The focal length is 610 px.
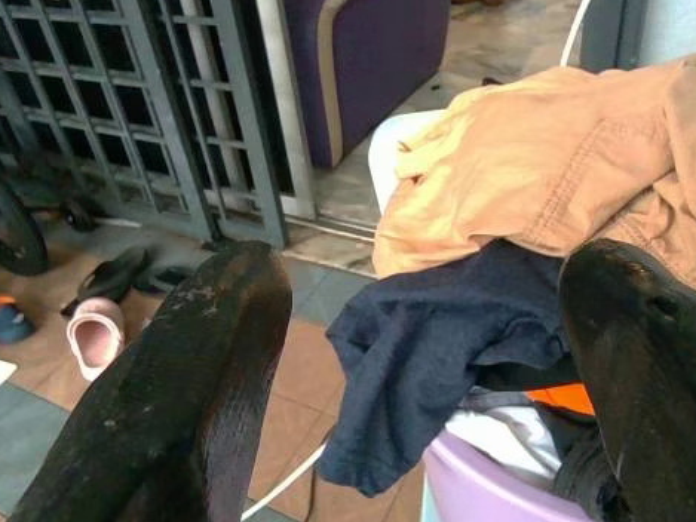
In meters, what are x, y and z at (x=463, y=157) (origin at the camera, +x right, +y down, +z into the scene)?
(0.073, -0.065, 0.371)

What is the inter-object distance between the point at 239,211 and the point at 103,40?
45.7 cm

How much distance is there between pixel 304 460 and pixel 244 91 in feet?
2.252

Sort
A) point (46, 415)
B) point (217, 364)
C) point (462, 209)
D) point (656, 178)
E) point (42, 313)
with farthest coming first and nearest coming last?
point (42, 313) → point (46, 415) → point (462, 209) → point (656, 178) → point (217, 364)

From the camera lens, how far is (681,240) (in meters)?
0.257

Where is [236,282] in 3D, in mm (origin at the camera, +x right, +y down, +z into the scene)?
(-15, 3, 81)

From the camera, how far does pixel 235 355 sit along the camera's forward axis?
0.236 ft

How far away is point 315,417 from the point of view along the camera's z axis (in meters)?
1.043

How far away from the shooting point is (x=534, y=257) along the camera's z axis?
0.304 m

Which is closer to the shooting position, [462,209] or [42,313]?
[462,209]

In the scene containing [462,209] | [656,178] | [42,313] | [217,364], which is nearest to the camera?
[217,364]

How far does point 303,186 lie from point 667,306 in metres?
1.342

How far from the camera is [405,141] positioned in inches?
21.32

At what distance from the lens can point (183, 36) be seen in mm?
1195

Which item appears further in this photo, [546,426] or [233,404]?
[546,426]

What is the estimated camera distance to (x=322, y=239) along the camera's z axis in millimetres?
1377

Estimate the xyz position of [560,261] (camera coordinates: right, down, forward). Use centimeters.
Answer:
(10.9, 0.0, 30.1)

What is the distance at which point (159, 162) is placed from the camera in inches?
55.60

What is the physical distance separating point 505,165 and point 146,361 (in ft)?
0.975

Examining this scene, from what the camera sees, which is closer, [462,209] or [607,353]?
[607,353]

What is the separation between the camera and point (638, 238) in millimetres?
274

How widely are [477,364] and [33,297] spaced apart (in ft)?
4.244

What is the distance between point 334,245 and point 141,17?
59.9 cm
